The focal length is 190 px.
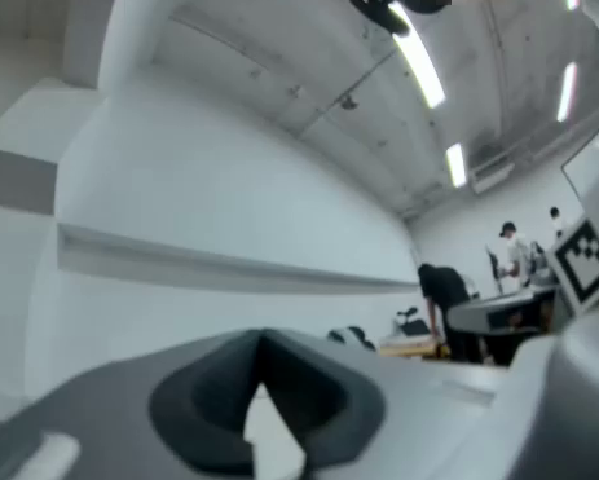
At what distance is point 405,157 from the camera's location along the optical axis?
3.01m

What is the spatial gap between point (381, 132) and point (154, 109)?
106.06 inches

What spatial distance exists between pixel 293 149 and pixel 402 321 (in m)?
2.62

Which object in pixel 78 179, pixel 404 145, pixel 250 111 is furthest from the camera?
pixel 404 145

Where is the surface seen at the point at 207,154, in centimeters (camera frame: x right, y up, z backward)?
(-55.1, 53.4, -104.6)

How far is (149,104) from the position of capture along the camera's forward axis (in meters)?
0.84

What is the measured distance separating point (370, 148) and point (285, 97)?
156.3 cm

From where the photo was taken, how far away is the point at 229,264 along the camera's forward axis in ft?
3.36

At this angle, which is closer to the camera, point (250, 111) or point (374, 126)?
point (250, 111)

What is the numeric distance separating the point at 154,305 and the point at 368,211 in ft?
9.02

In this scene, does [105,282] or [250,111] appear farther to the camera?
[250,111]

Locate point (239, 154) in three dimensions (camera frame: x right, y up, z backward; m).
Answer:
(-0.407, 0.614, -1.267)

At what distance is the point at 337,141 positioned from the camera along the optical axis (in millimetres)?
2394

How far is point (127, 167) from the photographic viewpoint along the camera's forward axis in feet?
2.10

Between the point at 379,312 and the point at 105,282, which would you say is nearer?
the point at 105,282

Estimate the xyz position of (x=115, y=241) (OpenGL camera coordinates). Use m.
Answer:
(-0.747, -0.012, -0.583)

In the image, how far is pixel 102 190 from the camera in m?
0.53

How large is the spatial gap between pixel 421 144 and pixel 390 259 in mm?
1929

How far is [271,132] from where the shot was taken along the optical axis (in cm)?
175.8

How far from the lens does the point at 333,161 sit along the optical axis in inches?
105.99

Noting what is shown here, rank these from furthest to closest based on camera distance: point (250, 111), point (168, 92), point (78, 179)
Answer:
point (250, 111)
point (168, 92)
point (78, 179)

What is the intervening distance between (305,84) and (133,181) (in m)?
1.77

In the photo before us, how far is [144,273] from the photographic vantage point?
0.70 meters
